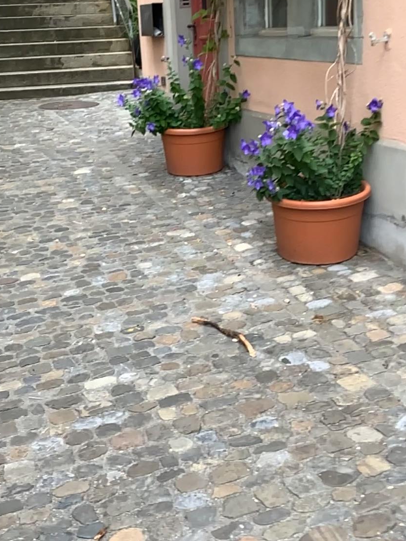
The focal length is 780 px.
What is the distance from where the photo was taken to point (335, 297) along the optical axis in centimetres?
367

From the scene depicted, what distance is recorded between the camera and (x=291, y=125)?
13.1ft

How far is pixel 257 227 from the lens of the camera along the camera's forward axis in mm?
4611

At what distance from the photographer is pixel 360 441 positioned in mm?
2593

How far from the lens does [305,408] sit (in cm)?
281

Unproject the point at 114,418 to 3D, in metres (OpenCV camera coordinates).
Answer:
(-0.32, 0.53, 2.80)

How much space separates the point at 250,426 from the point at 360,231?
1.87 metres

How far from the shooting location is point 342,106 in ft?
13.6

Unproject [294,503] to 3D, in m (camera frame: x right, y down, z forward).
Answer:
(0.27, 0.69, 2.32)

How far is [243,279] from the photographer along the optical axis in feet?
12.9

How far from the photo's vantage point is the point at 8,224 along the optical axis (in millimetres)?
4848

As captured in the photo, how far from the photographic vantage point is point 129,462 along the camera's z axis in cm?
255

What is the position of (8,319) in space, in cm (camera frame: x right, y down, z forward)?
(-90, 23, 361)

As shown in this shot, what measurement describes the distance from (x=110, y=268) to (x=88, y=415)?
1413mm
